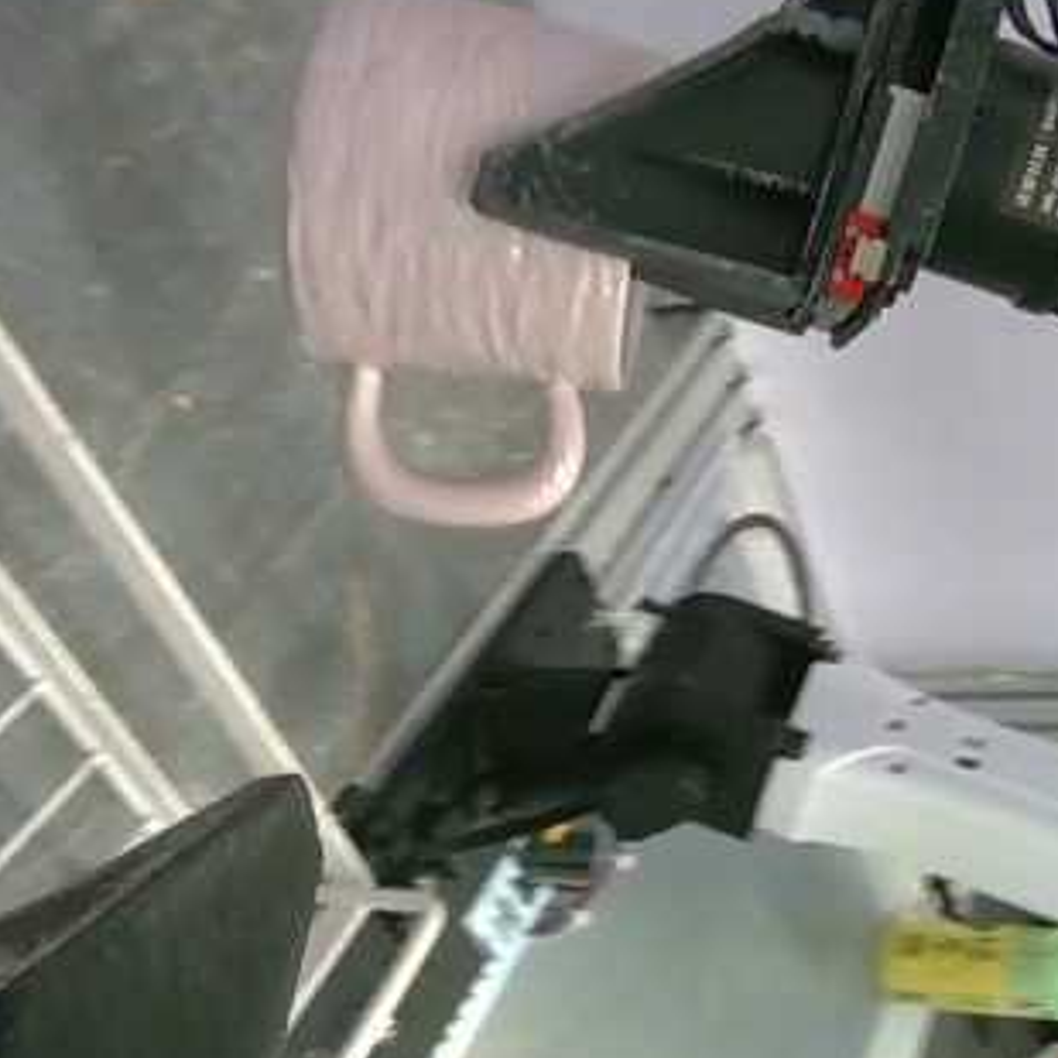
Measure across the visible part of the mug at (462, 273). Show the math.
Physical span ~ 12.9 cm
Opposite edges: (442, 521), (485, 2)
Span in pixels = sqrt((485 - 442)**2 + (521 - 2)**2) = 521 px
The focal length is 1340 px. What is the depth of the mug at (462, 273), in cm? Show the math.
Depth = focal length * physical span / span in pixels = 1340 * 12.9 / 521 = 33.2 cm
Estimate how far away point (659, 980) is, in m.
0.699
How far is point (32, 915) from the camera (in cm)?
9.9
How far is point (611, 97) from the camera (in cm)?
30.7
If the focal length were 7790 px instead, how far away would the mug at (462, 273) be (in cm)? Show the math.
Depth = focal length * physical span / span in pixels = 7790 * 12.9 / 521 = 192.9 cm
